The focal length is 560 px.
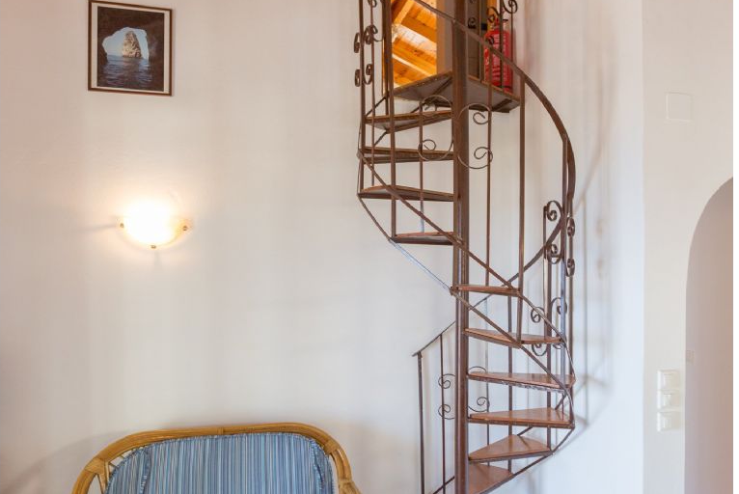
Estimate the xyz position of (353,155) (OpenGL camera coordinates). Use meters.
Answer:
(-0.10, 0.52, -3.16)

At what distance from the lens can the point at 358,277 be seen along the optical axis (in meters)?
3.17

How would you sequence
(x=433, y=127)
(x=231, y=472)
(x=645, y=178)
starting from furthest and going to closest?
1. (x=433, y=127)
2. (x=231, y=472)
3. (x=645, y=178)

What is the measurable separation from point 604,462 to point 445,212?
1.49 m

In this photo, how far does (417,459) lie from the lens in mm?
3232

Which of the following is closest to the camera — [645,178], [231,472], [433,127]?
[645,178]

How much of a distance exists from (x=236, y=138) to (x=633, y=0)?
1977 mm

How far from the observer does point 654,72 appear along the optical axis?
2259 millimetres

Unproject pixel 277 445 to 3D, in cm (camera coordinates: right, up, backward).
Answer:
(-47, -100, -283)

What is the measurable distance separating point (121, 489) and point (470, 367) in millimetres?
1913

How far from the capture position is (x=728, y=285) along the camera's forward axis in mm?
3361

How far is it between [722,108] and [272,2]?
2.26m

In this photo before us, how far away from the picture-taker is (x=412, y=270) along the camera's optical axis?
127 inches

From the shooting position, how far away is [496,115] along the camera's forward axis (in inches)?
131

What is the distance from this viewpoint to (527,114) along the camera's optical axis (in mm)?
3216

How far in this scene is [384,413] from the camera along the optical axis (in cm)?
320

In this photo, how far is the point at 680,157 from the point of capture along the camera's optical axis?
230cm

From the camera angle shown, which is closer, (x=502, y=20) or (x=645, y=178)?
(x=645, y=178)

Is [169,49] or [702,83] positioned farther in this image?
[169,49]

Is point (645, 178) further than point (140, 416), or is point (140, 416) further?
point (140, 416)

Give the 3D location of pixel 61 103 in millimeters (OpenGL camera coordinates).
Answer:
(-1565, 730, -2778)

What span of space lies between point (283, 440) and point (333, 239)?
109 cm

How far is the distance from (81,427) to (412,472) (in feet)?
5.87
